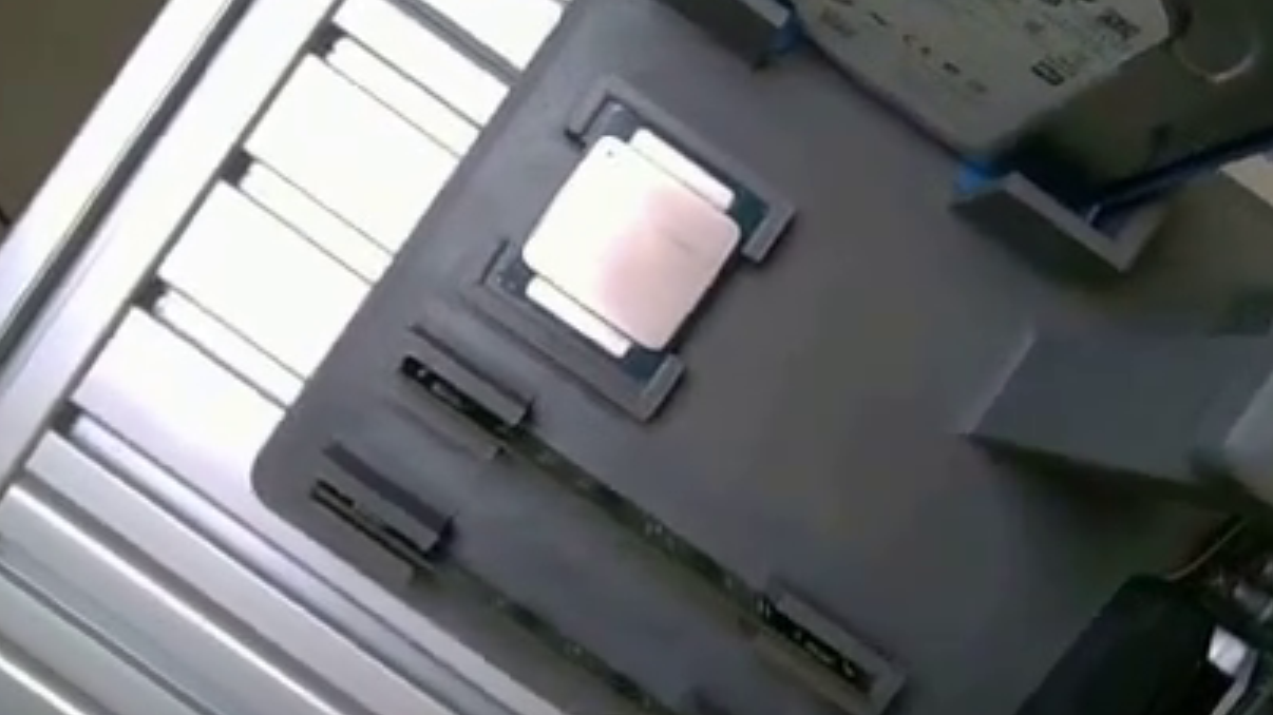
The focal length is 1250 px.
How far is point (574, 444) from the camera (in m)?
0.313
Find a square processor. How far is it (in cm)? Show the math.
Location: (634, 245)
Edges: (558, 192), (705, 290)
Span in the image = sqrt((705 - 558)^2 + (290 - 192)^2) = 177 px
Physical span ≈ 4.2 cm
Depth = focal length * physical span / span in the image = 1250 * 4.2 / 177 = 29.7 cm
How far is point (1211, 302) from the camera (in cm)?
31.1
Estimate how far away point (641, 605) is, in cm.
31.5
